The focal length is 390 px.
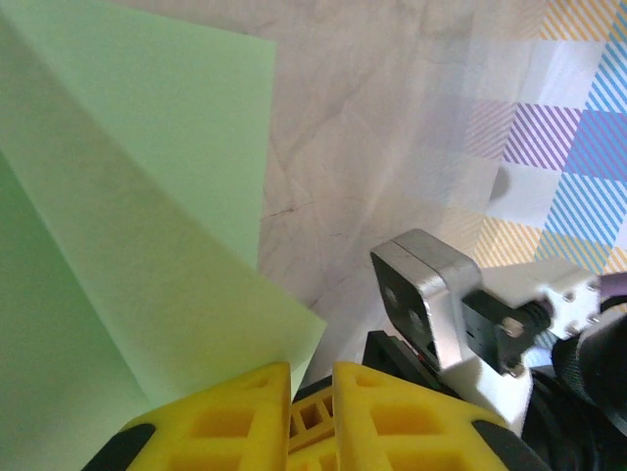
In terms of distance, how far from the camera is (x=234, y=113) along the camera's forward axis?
100mm

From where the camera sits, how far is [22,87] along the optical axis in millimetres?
61

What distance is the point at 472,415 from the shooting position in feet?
0.214

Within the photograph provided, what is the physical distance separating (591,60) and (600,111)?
2.68 inches

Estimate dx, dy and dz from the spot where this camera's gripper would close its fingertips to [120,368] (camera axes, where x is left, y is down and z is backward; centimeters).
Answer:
(4.7, -0.3, -0.1)

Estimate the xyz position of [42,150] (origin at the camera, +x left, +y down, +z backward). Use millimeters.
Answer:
(46, -15, -66)

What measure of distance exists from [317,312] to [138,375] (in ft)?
0.310

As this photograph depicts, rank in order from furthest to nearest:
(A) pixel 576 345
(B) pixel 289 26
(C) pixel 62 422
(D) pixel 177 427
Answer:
1. (A) pixel 576 345
2. (B) pixel 289 26
3. (C) pixel 62 422
4. (D) pixel 177 427

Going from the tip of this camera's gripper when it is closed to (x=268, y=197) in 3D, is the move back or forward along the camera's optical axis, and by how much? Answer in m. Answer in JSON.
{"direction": "forward", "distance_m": 0.030}

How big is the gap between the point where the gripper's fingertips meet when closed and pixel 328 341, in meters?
0.107

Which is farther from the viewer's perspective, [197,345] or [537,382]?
[537,382]

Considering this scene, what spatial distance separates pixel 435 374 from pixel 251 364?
10.0cm

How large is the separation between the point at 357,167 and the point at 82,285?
11.9 cm

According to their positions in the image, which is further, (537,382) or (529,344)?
(537,382)

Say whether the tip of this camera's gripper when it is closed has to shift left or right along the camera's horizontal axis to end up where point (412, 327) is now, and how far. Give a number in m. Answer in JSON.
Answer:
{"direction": "right", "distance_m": 0.039}

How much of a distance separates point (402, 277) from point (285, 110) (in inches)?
2.68

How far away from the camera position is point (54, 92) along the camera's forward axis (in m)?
0.065

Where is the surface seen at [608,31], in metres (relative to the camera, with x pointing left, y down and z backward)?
(-0.386, -0.263, -0.490)

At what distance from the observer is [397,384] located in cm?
7.7

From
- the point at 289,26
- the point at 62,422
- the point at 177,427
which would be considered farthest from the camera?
the point at 289,26

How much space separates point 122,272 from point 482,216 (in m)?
0.523

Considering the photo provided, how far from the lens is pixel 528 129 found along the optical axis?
0.550 meters

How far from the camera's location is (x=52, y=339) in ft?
0.253

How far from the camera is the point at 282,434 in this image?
7.0 cm

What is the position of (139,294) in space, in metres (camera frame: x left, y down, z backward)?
(0.039, 0.013, -0.088)

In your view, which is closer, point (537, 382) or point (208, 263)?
point (208, 263)

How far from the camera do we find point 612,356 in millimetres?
154
